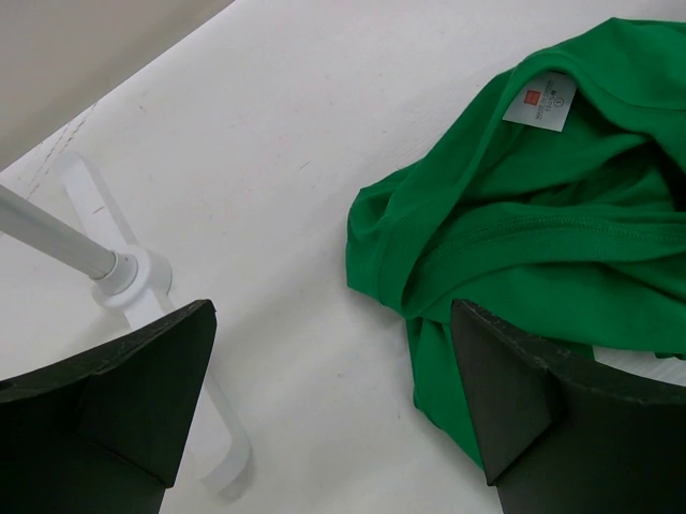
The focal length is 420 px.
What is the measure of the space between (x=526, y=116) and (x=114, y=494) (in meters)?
0.258

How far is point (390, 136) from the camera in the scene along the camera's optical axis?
34.6 cm

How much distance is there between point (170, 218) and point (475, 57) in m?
0.302

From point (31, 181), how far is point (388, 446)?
47.8 centimetres

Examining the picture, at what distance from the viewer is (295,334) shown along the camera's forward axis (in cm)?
30.0

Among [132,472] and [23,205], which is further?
[23,205]

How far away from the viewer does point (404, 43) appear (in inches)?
15.12

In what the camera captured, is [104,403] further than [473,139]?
No

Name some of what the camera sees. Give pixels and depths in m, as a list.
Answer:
- white label [538,104]: 0.242 m

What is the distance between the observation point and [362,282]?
273 mm

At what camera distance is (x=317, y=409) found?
0.275 metres

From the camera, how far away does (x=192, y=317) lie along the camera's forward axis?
12.8cm

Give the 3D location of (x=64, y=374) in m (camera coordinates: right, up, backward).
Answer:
(-0.056, -0.022, -0.082)

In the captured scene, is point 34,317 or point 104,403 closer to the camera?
point 104,403

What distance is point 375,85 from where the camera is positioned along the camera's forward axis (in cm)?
37.4

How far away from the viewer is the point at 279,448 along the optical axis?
0.272 m

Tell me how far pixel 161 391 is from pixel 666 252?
0.763 feet

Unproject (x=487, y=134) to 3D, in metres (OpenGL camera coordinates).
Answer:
(0.078, 0.071, -0.230)
